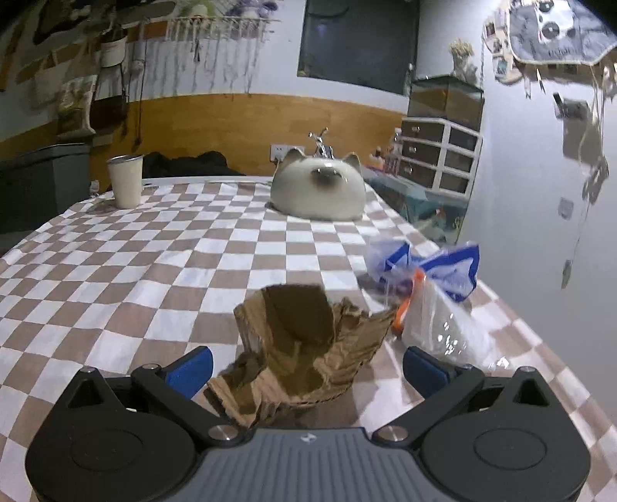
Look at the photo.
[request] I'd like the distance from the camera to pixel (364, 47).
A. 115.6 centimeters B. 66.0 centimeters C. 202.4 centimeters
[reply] A
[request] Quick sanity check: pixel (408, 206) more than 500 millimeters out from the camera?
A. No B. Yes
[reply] B
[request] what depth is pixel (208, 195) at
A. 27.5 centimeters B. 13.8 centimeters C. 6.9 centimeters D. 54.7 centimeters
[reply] D
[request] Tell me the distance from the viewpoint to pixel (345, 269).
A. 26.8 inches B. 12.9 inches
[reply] B
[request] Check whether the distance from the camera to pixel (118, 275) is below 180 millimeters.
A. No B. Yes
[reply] A
